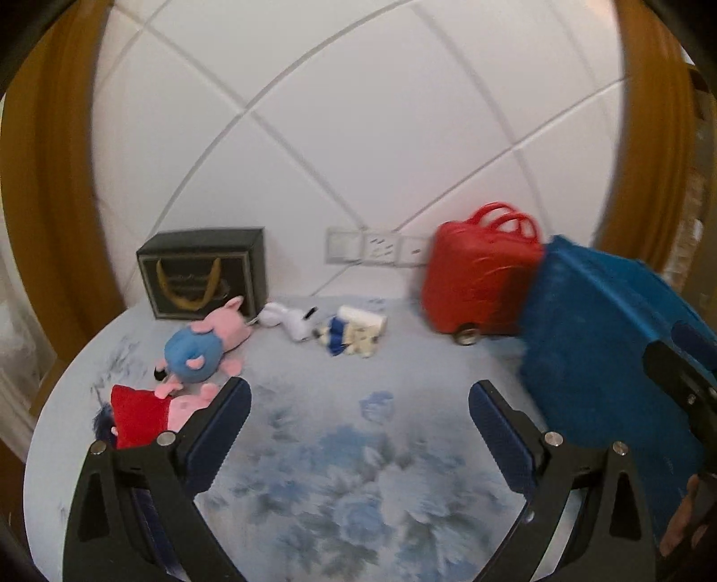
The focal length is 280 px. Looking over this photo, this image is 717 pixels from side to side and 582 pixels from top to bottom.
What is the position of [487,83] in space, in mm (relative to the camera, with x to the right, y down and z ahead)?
(280, -471, 400)

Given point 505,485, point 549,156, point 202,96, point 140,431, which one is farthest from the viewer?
point 549,156

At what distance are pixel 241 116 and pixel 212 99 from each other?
8.2 cm

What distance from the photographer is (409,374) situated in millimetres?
484

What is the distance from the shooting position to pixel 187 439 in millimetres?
64

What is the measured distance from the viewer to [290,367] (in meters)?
0.473

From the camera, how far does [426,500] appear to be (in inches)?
11.52

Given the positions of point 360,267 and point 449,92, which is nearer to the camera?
point 449,92

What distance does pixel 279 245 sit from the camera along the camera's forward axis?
1.902 feet

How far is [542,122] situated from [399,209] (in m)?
0.442

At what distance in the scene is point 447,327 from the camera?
0.561m

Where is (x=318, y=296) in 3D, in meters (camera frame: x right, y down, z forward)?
(-0.092, -0.015, 0.661)

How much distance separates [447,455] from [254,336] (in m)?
0.412

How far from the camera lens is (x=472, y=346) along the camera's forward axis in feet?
1.829

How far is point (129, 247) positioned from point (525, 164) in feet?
3.307

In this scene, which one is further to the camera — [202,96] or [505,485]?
[202,96]

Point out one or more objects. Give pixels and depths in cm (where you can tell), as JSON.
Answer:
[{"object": "red toy suitcase", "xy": [482, 286], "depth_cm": 49.6}, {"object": "blue storage bin", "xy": [597, 349]}, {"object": "white plush dog", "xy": [288, 320], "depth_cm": 50.9}, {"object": "small blue-and-cream plush", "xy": [347, 340], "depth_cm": 51.3}, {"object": "blue floral cloth", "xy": [359, 484], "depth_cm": 31.1}, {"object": "white roll", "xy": [363, 316], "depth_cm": 54.7}]

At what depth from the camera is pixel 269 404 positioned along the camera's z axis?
40.1 centimetres
